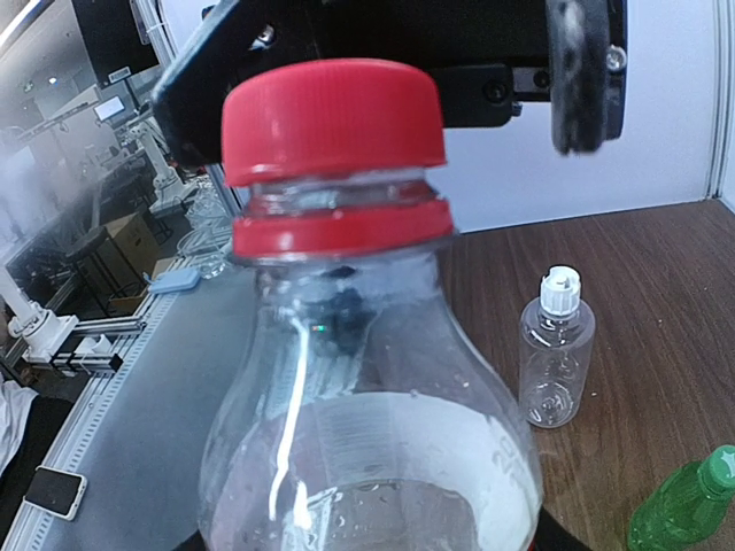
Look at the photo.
Measured from the camera, the farther of the point at <620, 210> and the point at <307, 515> is the point at <620, 210>.
The distance between the camera and the point at <433, 354> comes out to 6.3 cm.
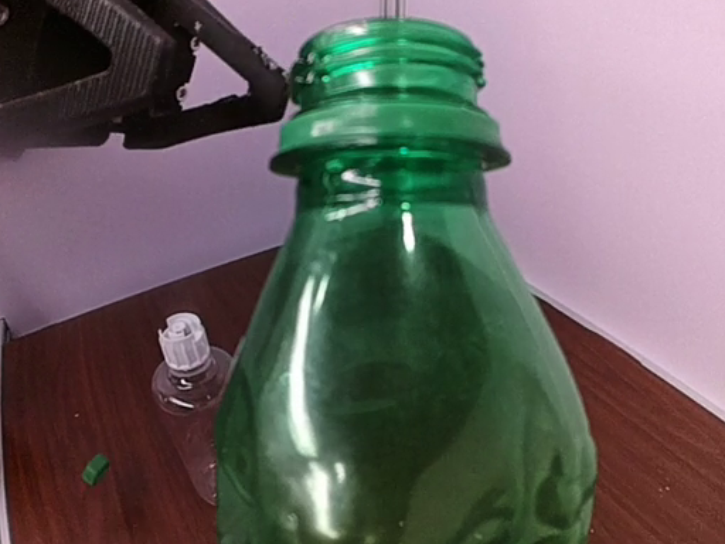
Measured from the camera, the farther of the point at <551, 295> and the point at <152, 91> is the point at <551, 295>.
The distance between the camera and the point at <247, 259> comes out to 74.3 cm.
